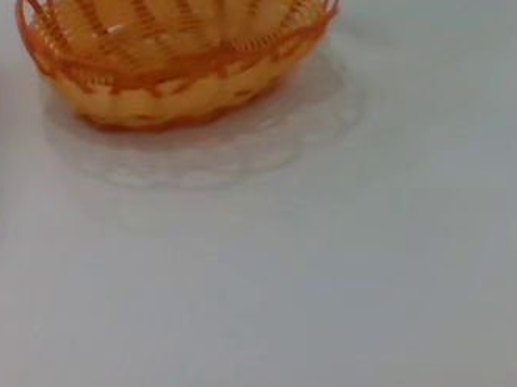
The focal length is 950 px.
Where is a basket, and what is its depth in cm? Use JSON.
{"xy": [165, 35], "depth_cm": 50.5}
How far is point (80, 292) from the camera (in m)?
0.334
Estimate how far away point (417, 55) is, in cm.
53.2
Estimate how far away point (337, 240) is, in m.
0.372
